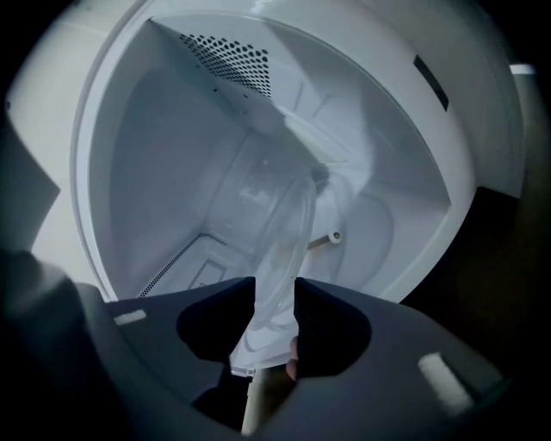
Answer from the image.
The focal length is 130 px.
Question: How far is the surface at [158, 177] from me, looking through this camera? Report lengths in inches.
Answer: It's about 5.1 in away.

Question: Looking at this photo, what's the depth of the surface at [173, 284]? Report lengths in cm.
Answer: Looks like 18.7 cm.

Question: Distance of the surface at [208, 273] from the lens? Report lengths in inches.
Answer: I'd say 10.5 in.

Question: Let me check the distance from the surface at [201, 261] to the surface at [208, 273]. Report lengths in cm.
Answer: I'd say 3.3 cm.

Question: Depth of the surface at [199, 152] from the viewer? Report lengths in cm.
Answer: The depth is 17.6 cm.

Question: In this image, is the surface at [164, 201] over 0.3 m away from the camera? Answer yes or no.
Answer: no

